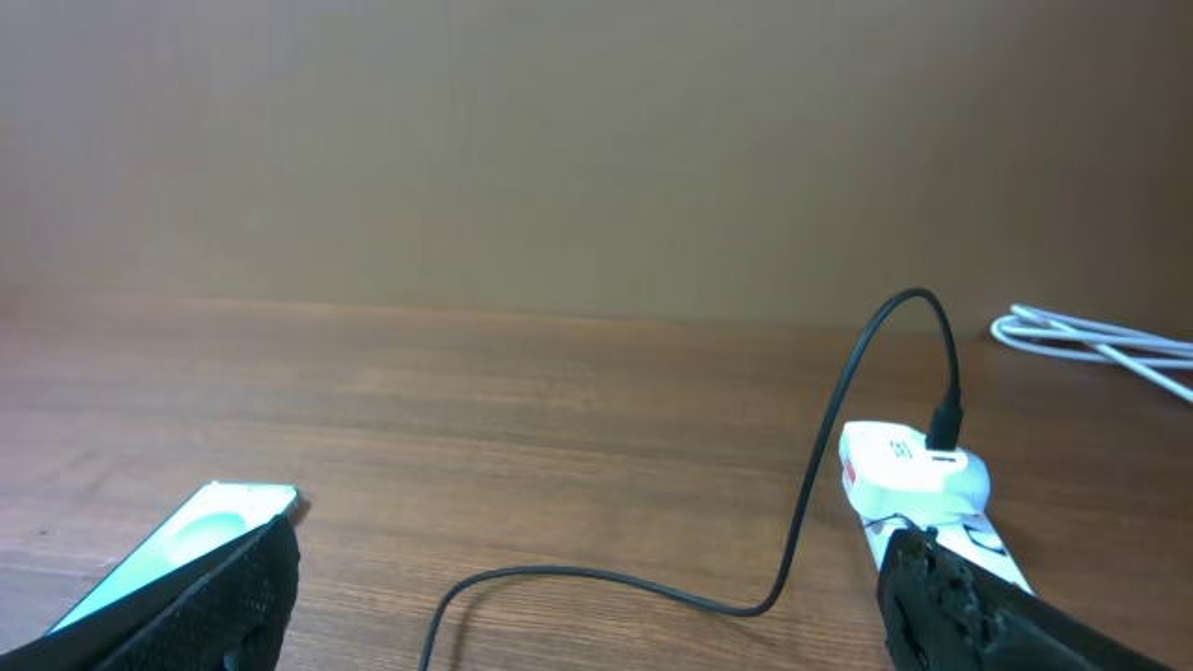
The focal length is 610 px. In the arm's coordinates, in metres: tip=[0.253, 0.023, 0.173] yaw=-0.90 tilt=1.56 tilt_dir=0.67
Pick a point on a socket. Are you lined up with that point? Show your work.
Socket: at (914, 474)
Where the gripper would land if lowered straight down: below the picture
Offset right in the picture ≈ 0.172 m
Offset up in the picture ≈ 0.190 m
Picture right, in the arm's axes = (cos(yaw), sin(yaw)) = (cos(-0.90), sin(-0.90)) = (0.622, -0.783)
Picture up, in the arm's axes = (-sin(yaw), cos(yaw)) = (0.783, 0.622)
Move = offset right * picture right + offset up * picture up = 0.172 * (0.622, -0.783) + 0.190 * (0.783, 0.622) = (0.256, -0.016) m
New position = tip + move = (0.253, 0.023) + (0.256, -0.016) = (0.509, 0.007) m
Length of the move = sqrt(0.256^2 + (-0.016)^2) = 0.256 m
Lined up (within 0.02 m)? 0.256 >= 0.02, so no
